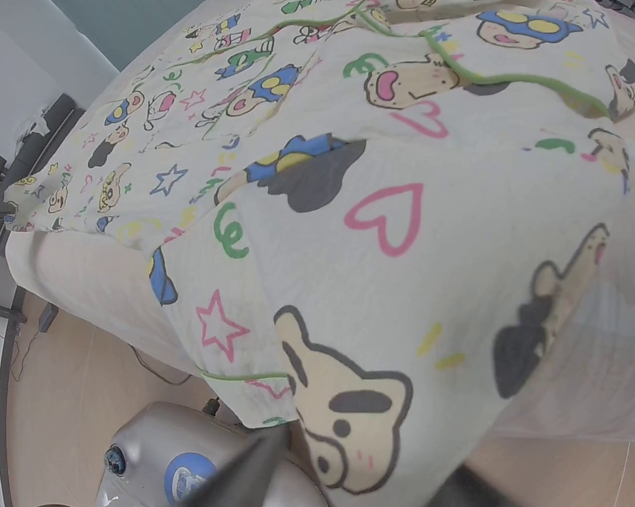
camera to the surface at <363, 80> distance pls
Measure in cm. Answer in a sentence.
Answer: The photo places the surface at <363, 80> at a depth of 10.3 cm.
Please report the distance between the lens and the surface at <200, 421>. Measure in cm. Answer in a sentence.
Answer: The camera is separated from the surface at <200, 421> by 29.1 cm.
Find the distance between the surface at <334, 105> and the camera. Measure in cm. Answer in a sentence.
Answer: From where the picture was taken, the surface at <334, 105> is about 10.0 cm away.
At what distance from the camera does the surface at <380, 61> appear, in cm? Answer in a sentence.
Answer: The scene depth at the surface at <380, 61> is 10.3 cm.
